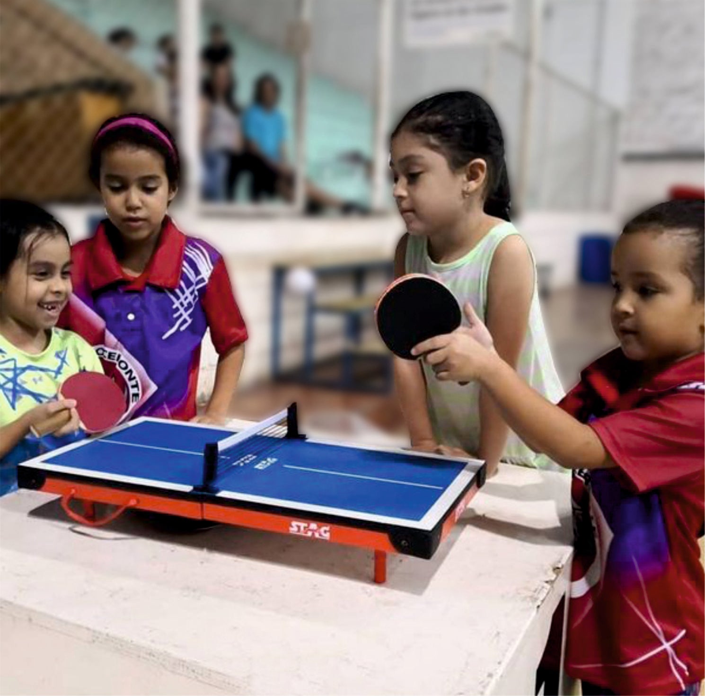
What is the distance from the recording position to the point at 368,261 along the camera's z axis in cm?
477

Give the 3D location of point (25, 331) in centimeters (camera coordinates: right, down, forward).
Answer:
(-46, -2, 108)

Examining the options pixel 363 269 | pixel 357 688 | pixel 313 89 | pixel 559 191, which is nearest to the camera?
pixel 357 688

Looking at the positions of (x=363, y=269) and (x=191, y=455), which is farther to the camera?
(x=363, y=269)

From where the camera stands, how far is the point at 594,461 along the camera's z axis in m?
0.80

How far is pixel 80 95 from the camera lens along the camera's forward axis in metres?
3.63

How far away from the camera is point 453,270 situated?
1016mm

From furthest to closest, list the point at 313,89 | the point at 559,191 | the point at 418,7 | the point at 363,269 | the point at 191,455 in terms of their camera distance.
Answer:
the point at 559,191, the point at 313,89, the point at 363,269, the point at 418,7, the point at 191,455

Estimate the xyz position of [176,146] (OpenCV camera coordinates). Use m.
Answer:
(-0.26, -0.29, 1.11)

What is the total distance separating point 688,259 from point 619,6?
28.4ft

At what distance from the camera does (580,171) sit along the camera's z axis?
30.7 feet

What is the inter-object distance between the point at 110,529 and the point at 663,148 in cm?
879

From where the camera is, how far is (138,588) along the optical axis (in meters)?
0.77

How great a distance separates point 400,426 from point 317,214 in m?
1.94

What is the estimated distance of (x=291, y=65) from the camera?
6.90 m

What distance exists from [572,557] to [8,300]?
0.81 m

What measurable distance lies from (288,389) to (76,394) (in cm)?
310

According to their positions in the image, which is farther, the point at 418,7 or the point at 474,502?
the point at 418,7

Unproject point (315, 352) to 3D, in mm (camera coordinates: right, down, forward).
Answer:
(-234, 27, 4859)

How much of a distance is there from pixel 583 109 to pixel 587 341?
451 centimetres

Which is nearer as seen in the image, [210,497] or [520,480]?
[210,497]

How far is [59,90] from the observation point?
3635mm

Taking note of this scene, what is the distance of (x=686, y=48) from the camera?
771 cm
